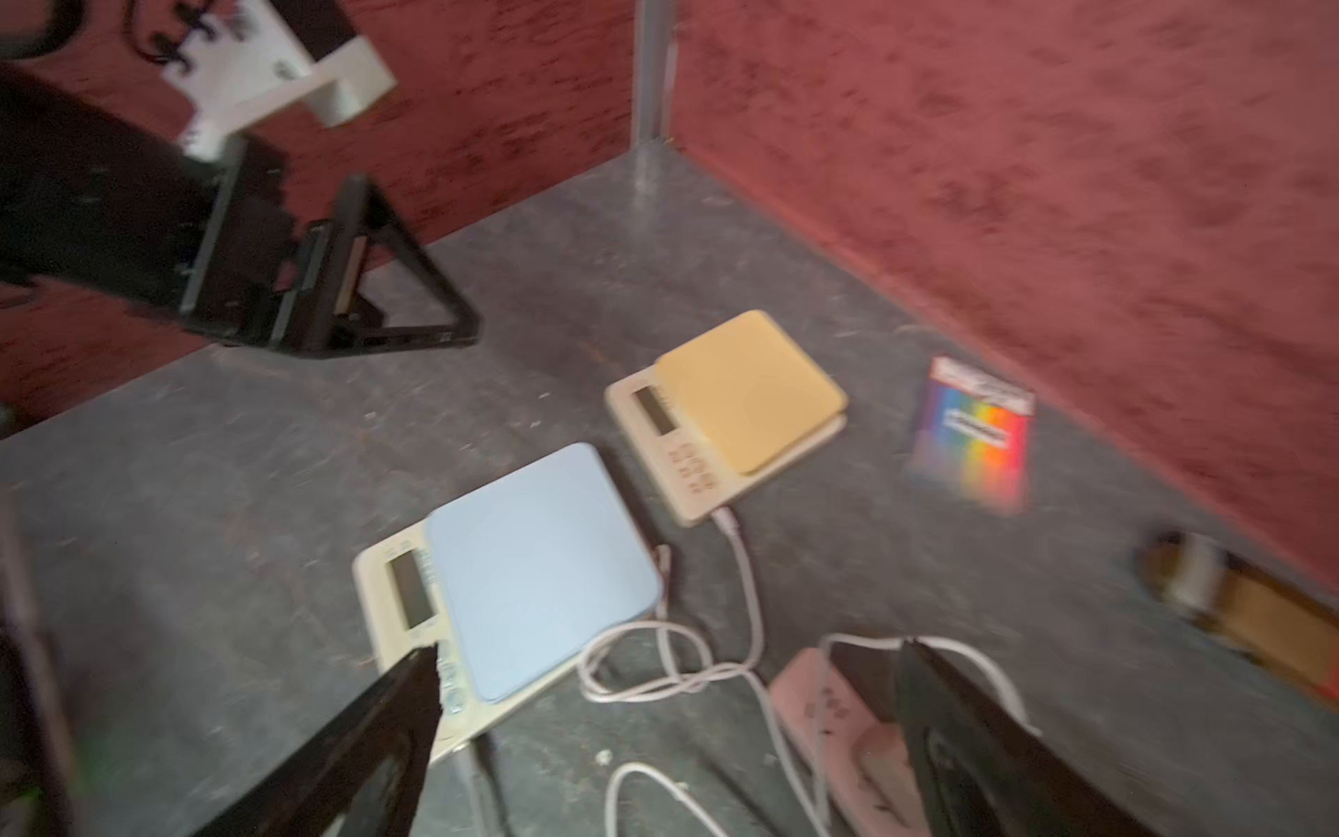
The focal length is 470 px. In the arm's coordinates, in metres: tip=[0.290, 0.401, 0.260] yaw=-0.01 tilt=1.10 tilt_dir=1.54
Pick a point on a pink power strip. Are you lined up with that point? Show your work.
Pink power strip: at (803, 689)
Where the gripper would land if it went straight down: (640, 750)
Gap right in the picture ~ 0.101 m
Gap up in the picture ~ 0.029 m
Picture right, in the arm's axes = (cos(yaw), sin(yaw)) = (cos(-0.01), sin(-0.01)) = (1.000, -0.010)
Picture up, in the arm's axes = (-sin(yaw), cos(yaw)) = (0.010, 1.000)
Move = gap right * picture right + gap up * picture up = 0.101 * (1.000, -0.010) + 0.029 * (0.010, 1.000) = (0.101, 0.028) m
Target = tip + move = (0.290, 0.401) + (0.101, 0.028) = (0.391, 0.429) m
Length of the move = sqrt(0.101**2 + 0.028**2) = 0.105 m
Lined up (within 0.02 m)? 0.105 >= 0.02, so no
